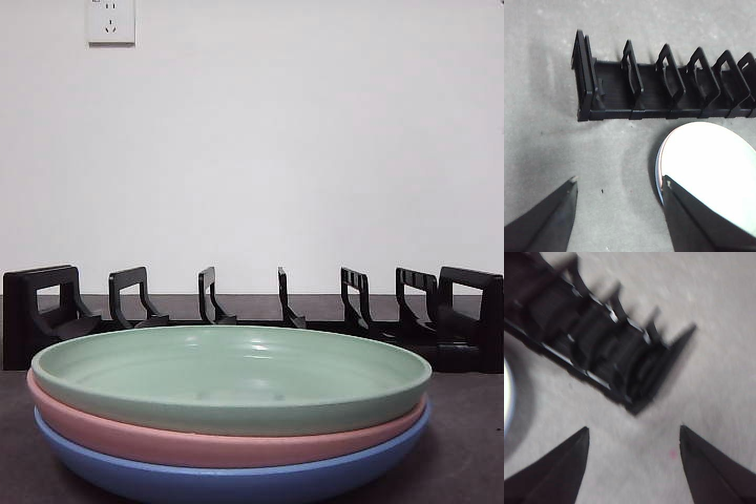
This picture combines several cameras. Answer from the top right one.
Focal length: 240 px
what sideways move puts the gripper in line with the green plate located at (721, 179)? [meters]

0.168 m right

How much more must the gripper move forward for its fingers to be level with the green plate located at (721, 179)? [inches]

about 9.4 in

